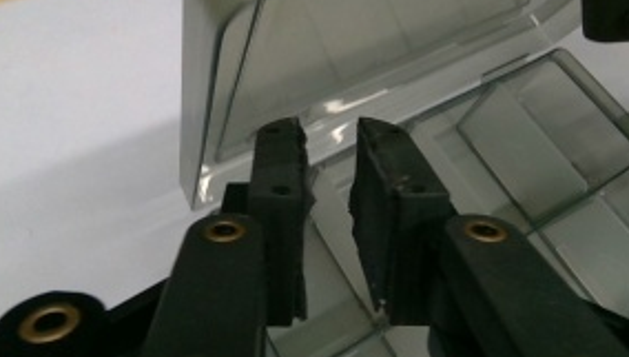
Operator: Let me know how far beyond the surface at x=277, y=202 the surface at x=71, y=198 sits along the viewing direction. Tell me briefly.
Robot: It's 12.9 cm farther away.
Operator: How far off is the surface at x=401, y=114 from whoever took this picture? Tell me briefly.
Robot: Somewhere near 21.0 cm.
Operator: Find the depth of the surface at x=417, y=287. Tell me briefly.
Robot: About 8.8 cm from the camera.
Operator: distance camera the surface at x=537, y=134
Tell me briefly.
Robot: Roughly 21.9 cm from the viewpoint.
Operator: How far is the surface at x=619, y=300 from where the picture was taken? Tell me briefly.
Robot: 21.7 cm or so.
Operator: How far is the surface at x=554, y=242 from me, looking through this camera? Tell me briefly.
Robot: Close to 23.6 cm.
